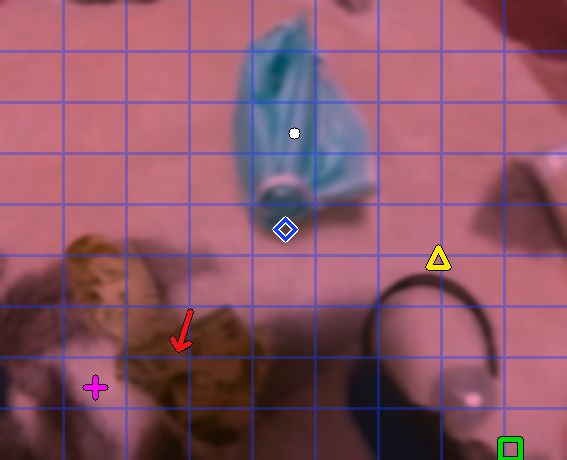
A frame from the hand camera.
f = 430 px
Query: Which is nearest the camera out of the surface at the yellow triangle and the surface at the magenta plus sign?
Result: That would be the surface at the magenta plus sign.
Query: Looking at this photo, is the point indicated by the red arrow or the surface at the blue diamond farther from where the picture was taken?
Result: The surface at the blue diamond, it's more distant.
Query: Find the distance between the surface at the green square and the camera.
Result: 0.131 meters.
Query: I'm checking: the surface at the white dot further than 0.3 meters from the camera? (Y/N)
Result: N
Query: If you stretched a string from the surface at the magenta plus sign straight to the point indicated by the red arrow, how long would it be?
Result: That's roughly 0.050 meters.
